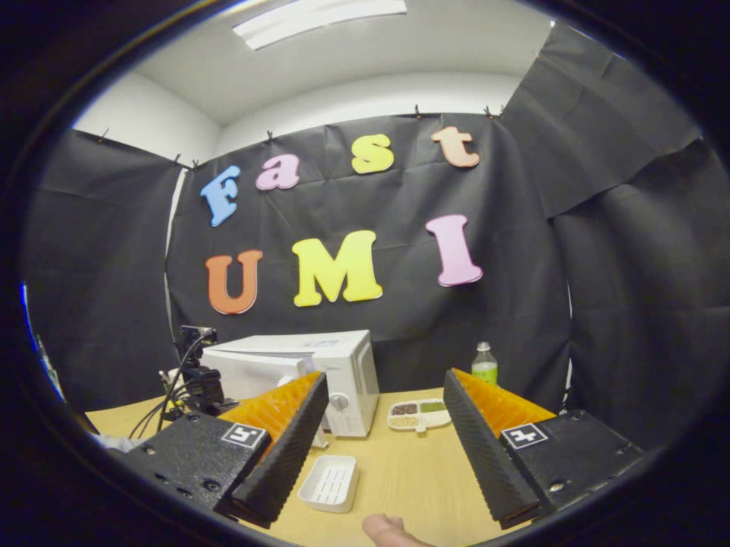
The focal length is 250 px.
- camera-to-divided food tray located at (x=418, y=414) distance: 524 millimeters.
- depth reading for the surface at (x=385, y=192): 941 millimeters.
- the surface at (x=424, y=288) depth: 834 millimeters.
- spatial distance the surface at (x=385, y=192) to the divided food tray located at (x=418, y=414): 899 millimeters.
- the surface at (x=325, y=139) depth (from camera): 1038 millimeters.
